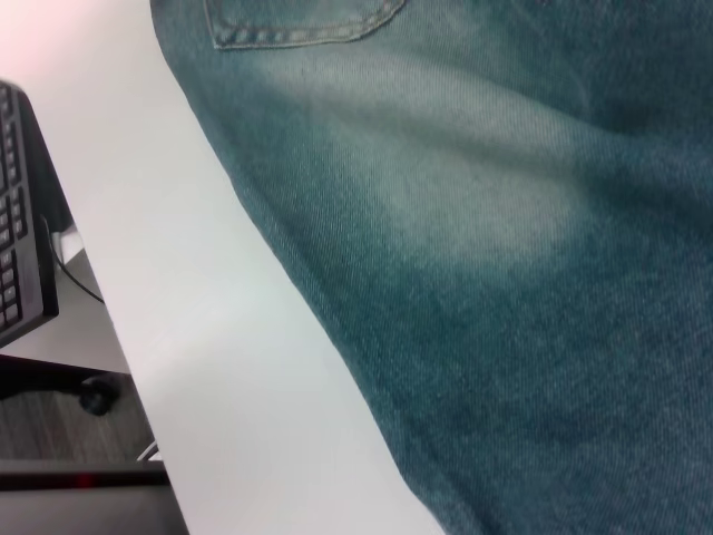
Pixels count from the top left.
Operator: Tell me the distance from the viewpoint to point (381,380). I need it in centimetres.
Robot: The range from the camera to point (381,380) is 22.8 centimetres.
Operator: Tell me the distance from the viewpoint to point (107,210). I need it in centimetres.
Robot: The range from the camera to point (107,210) is 33.2 centimetres.
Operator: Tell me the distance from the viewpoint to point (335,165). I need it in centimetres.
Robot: The range from the camera to point (335,165) is 26.0 centimetres.
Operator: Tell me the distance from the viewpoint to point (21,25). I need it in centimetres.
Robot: The range from the camera to point (21,25) is 41.0 centimetres.
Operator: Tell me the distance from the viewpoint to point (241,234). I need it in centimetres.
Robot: The range from the camera to point (241,234) is 28.9 centimetres.
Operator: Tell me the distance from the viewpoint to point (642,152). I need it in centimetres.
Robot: The range from the camera to point (642,152) is 20.8 centimetres.
